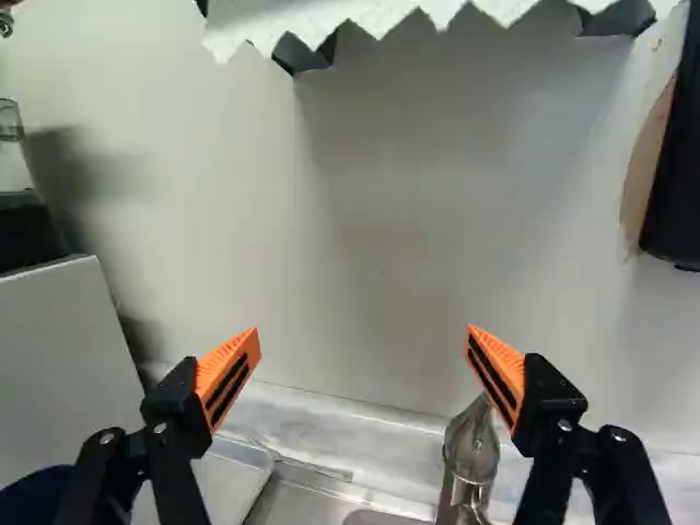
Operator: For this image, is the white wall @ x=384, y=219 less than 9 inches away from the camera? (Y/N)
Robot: N
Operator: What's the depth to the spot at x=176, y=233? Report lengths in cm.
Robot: 39.2 centimeters
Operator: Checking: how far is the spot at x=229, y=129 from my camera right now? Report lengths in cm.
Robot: 31.9 centimeters
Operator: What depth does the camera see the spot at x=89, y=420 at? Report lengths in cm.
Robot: 33.7 centimeters
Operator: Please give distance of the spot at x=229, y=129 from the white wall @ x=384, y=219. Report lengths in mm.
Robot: 221 millimeters
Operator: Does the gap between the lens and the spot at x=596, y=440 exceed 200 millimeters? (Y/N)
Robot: N
